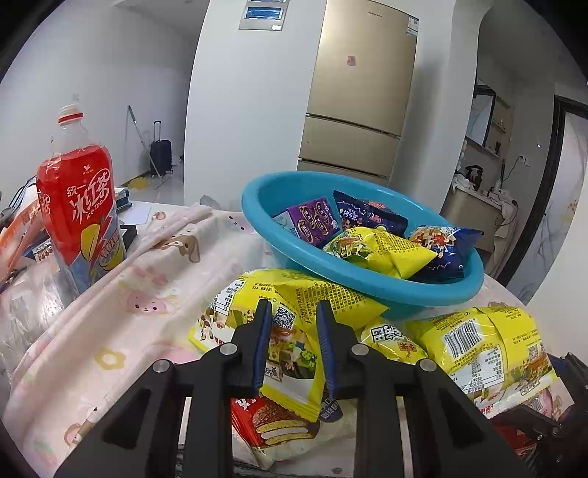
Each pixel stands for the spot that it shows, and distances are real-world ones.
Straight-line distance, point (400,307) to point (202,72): 1944 mm.
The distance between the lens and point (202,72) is 1238 mm.
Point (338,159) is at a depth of 1125 mm.
